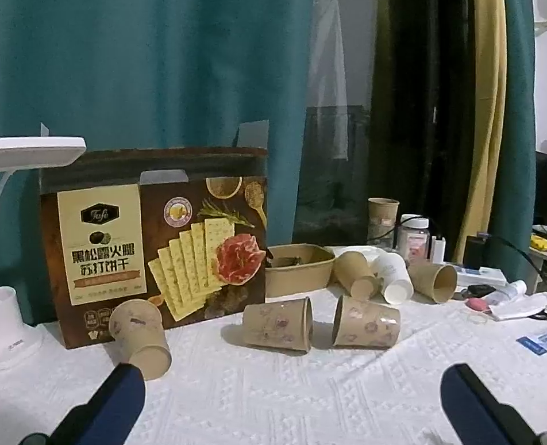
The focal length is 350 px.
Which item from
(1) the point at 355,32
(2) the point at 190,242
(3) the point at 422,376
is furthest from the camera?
(1) the point at 355,32

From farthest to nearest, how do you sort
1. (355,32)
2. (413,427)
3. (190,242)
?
(355,32) → (190,242) → (413,427)

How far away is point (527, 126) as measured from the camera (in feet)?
3.188

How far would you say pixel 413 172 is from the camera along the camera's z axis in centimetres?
128.4

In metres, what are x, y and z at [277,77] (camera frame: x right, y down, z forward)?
(0.004, -0.260, 0.596)

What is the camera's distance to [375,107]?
139.3cm

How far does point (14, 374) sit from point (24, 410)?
8.3 centimetres

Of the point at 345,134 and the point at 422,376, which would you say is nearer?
the point at 422,376

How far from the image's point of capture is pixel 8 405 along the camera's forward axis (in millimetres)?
281

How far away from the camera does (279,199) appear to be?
26.95 inches

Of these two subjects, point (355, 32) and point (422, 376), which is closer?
point (422, 376)

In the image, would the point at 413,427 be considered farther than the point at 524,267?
No

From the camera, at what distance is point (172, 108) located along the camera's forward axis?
0.583 m

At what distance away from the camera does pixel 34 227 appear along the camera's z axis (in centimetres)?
47.2

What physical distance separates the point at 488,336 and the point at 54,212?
65.9cm

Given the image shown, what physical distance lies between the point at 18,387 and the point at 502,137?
142.6 cm

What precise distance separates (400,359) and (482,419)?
402 millimetres

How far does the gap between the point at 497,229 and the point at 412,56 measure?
2.436 ft

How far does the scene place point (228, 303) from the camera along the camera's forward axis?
54.8 cm

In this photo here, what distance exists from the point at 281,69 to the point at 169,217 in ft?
1.082

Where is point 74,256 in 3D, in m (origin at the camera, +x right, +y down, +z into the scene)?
(-0.259, 0.037, 0.406)

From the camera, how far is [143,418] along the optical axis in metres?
0.309

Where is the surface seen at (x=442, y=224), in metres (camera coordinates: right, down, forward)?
(0.636, -0.004, 1.233)
